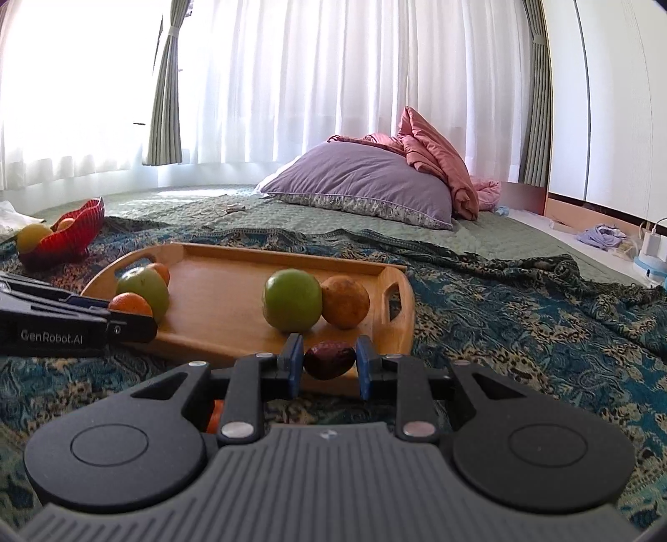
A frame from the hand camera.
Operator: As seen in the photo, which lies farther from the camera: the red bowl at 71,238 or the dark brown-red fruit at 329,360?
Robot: the red bowl
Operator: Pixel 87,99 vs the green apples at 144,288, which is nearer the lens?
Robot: the green apples at 144,288
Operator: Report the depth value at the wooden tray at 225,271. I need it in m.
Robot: about 0.422 meters
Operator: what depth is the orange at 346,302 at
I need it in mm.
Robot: about 282 millimeters
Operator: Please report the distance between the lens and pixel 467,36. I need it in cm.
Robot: about 131.2 centimeters
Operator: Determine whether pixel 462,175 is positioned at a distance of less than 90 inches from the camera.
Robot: yep
